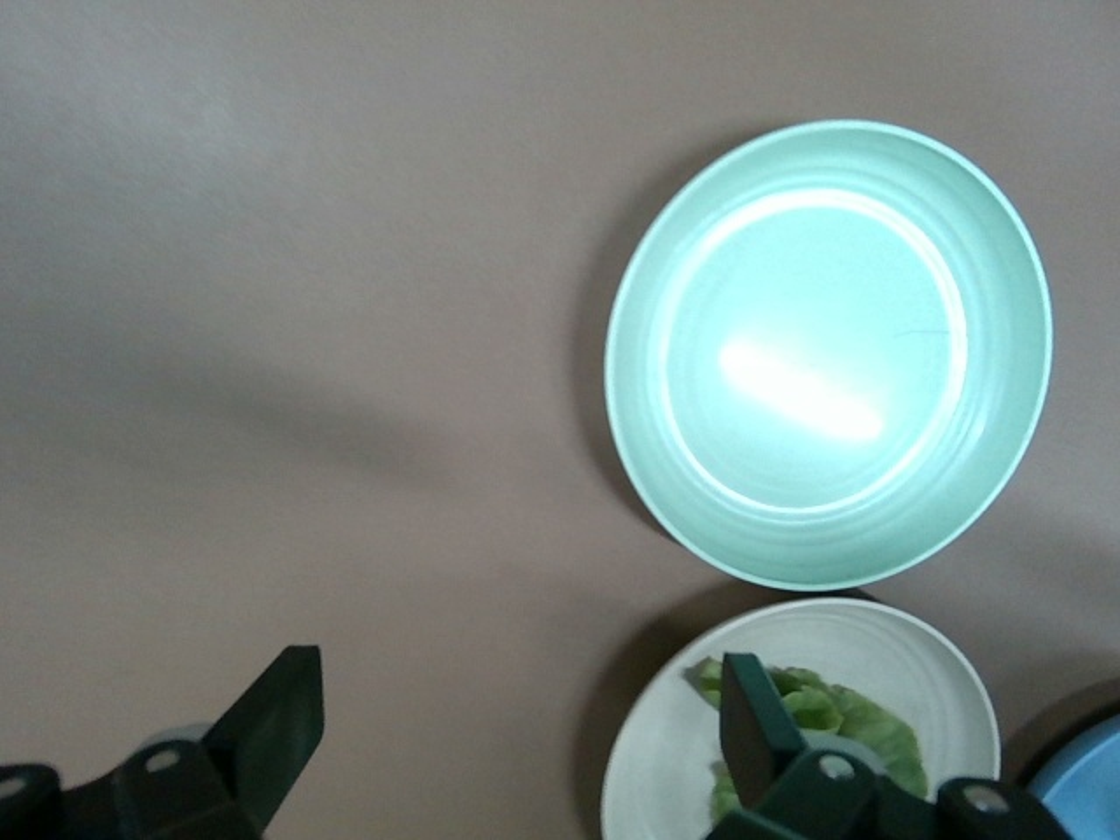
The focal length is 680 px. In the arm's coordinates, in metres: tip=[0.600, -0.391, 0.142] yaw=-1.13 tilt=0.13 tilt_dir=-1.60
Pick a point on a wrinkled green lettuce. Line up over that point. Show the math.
Wrinkled green lettuce: at (823, 707)
Where the gripper would land: (504, 517)
Gap right in the image ≈ 0.149 m
Gap up in the image ≈ -0.098 m
Image right, in the arm's axes = (cos(yaw), sin(yaw)) = (cos(-1.13), sin(-1.13)) = (0.427, -0.904)
Image up, in the arm's axes = (-sin(yaw), cos(yaw)) = (0.904, 0.427)
Move = gap right × image right + gap up × image up = 0.149 × (0.427, -0.904) + (-0.098) × (0.904, 0.427) = (-0.025, -0.177) m
New position = tip + move = (0.600, -0.391) + (-0.025, -0.177) = (0.575, -0.568) m
Length of the move = √((-0.025)² + (-0.177)²) = 0.179 m
Already lined up (within 0.02 m)? 0.179 ≥ 0.02, so no
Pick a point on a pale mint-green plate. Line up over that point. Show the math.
Pale mint-green plate: at (830, 331)
Where the gripper would land: (504, 517)
Gap right in the image ≈ 0.148 m
Gap up in the image ≈ 0.081 m
Image right, in the arm's axes = (cos(yaw), sin(yaw)) = (cos(-1.13), sin(-1.13)) = (0.427, -0.904)
Image up, in the arm's axes = (-sin(yaw), cos(yaw)) = (0.904, 0.427)
Move = gap right × image right + gap up × image up = 0.148 × (0.427, -0.904) + 0.081 × (0.904, 0.427) = (0.136, -0.099) m
New position = tip + move = (0.600, -0.391) + (0.136, -0.099) = (0.736, -0.490) m
Length of the move = √(0.136² + (-0.099)²) = 0.168 m
Already lined up (within 0.02 m)? 0.168 ≥ 0.02, so no
